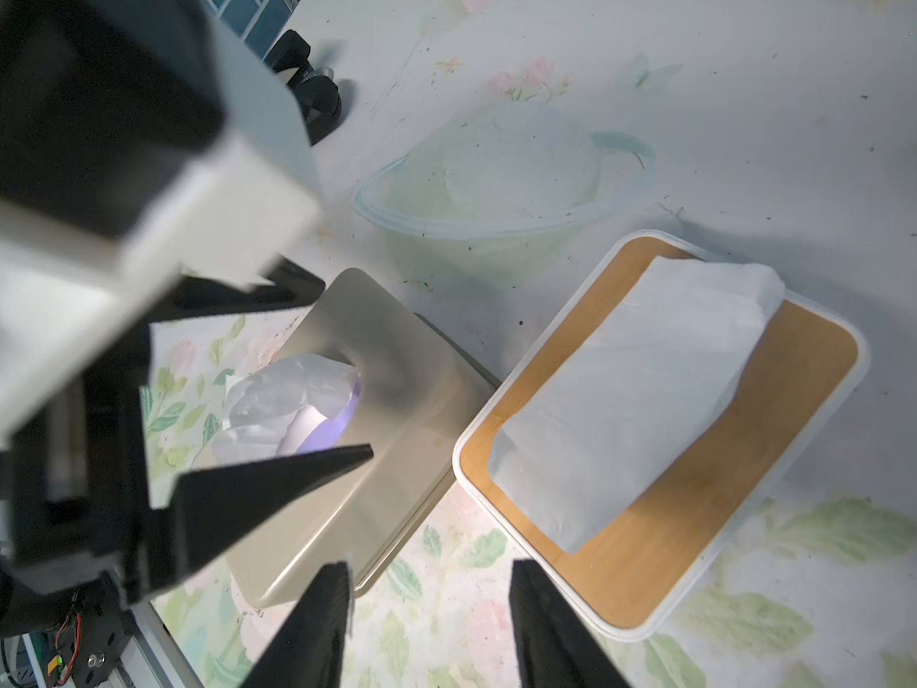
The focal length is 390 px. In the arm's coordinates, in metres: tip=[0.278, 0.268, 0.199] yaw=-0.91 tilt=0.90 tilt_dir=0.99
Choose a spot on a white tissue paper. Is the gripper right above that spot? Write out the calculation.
White tissue paper: pixel (644, 388)
Spot straight below the gripper: (511, 546)
Offset right in the picture ≈ 0.068 m
Offset up in the picture ≈ 0.060 m
Picture right, in the arm's axes = (cos(yaw), sin(yaw)) = (cos(-0.91), sin(-0.91)) = (0.614, -0.790)
Picture up, in the arm's axes = (-sin(yaw), cos(yaw)) = (0.790, 0.614)
Move = offset right × picture right + offset up × picture up = 0.068 × (0.614, -0.790) + 0.060 × (0.790, 0.614) = (0.089, -0.017) m
Goal = tip + move = (0.278, 0.268) + (0.089, -0.017) = (0.367, 0.251) m
Length of the move = √(0.089² + (-0.017)²) = 0.091 m
Lined up (within 0.02 m)? 0.091 ≥ 0.02, so no
